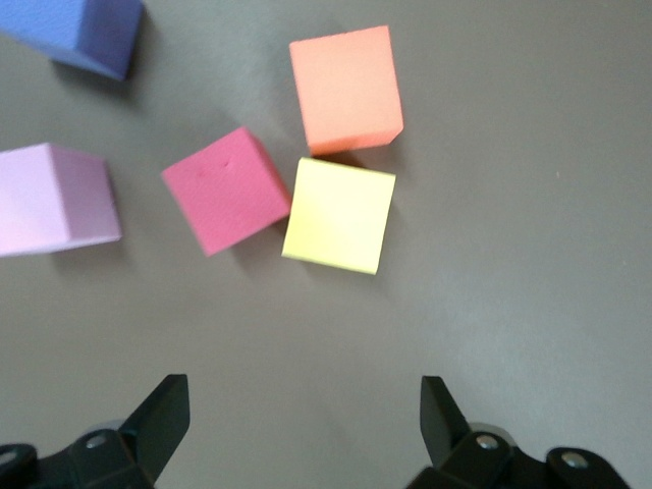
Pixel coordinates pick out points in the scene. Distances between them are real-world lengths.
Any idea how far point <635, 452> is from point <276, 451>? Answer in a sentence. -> That's roughly 295 millimetres.
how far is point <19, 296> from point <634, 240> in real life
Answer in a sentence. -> My estimate is 487 millimetres.
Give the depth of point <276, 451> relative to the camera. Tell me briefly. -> Close to 325 millimetres.
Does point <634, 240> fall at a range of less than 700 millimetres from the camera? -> yes
